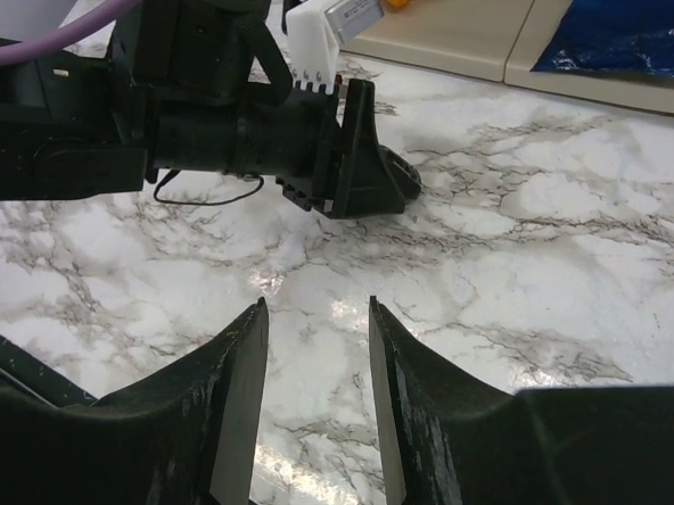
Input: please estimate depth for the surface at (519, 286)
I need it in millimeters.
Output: approximately 365 mm
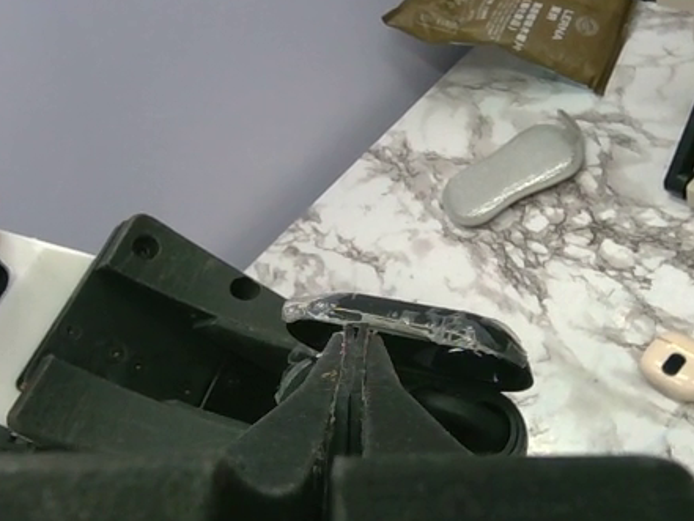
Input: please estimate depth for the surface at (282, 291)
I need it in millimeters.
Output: approximately 742 mm
